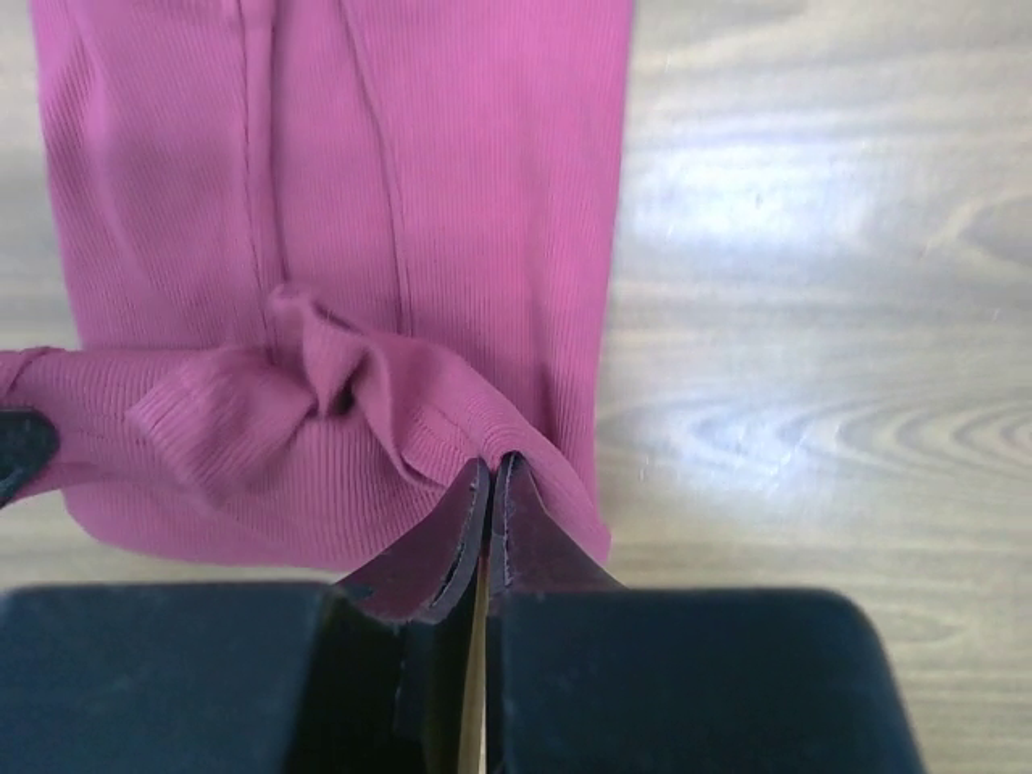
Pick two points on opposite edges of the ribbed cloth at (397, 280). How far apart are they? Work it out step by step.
Physical size ≈ 18.1 cm
Opposite edges: (65, 267), (605, 289)
Apparent size = √((605 - 65)² + (289 - 267)²) = 540 px
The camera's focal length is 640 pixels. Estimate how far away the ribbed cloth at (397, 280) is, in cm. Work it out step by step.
Depth = focal length × physical size / apparent size = 640 × 18.1 / 540 = 21.5 cm
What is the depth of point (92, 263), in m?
0.211
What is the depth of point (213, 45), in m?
0.194
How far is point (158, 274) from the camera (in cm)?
20.8
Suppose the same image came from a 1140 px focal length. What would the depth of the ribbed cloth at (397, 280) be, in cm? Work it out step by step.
Depth = focal length × physical size / apparent size = 1140 × 18.1 / 540 = 38.2 cm
